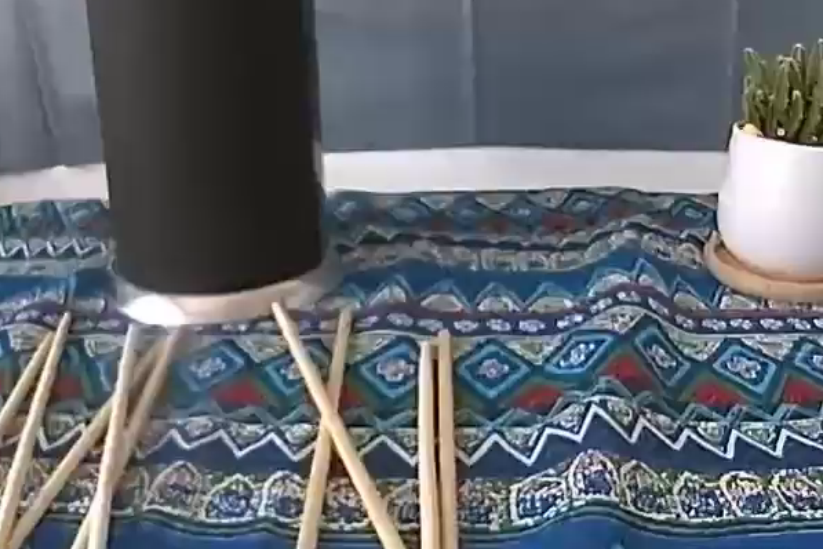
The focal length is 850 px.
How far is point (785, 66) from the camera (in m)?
0.347
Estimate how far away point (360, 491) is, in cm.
24.7
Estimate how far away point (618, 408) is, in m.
0.268
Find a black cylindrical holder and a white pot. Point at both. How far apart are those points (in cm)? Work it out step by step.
Black cylindrical holder: at (201, 46), depth ~ 33.6 cm
White pot: at (791, 207), depth ~ 34.9 cm
Difference across the image ~ 27.5 cm
Depth difference = 34.9 - 33.6 = 1.3 cm
Straight-line distance = sqrt(difference across the image**2 + depth difference**2) = sqrt(27.5**2 + 1.3**2) = 27.5 cm
